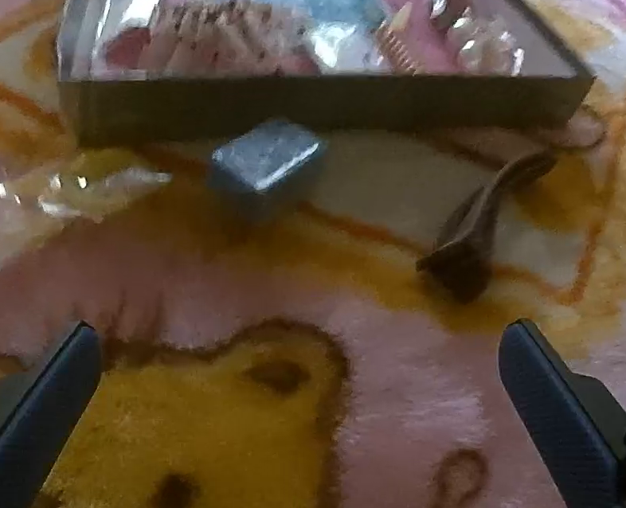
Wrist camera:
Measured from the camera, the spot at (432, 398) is 16.3 cm away.
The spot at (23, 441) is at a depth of 7.1 cm.
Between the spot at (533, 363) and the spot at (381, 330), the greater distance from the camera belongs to the spot at (381, 330).
